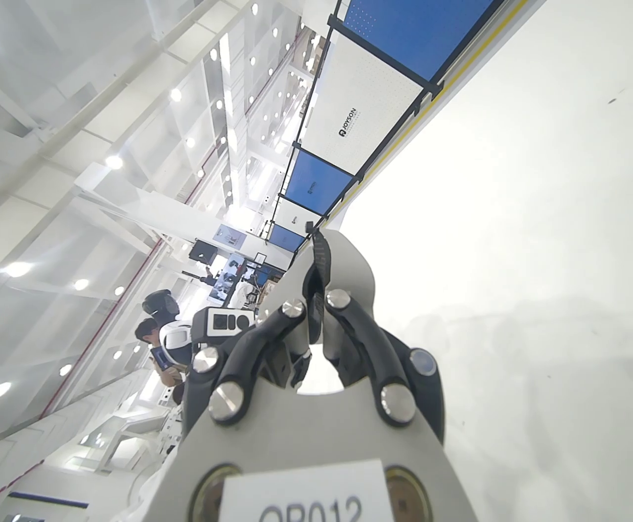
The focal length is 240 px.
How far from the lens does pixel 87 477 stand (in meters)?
4.611

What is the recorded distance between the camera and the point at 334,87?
222.8cm

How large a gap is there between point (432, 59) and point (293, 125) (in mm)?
6305

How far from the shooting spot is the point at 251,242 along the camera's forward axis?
19.231ft

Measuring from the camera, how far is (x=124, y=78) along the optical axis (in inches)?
178.92

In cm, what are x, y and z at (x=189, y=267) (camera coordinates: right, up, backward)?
(-392.5, -54.6, -665.1)

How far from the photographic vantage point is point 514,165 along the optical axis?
8.03 inches

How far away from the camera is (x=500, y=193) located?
205 millimetres

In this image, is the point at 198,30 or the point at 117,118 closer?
the point at 117,118

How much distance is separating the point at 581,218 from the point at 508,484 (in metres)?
0.163

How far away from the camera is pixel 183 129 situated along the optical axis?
5.952 metres

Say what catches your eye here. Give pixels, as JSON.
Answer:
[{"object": "tie", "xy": [310, 228]}]

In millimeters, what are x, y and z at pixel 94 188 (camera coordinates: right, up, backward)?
(-4407, 1174, -4265)

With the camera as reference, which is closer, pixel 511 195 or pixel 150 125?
pixel 511 195

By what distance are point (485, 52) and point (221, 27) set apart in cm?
671.4

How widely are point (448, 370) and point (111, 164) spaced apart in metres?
6.687

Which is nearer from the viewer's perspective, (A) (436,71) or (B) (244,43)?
(A) (436,71)

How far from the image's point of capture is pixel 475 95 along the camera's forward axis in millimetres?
303
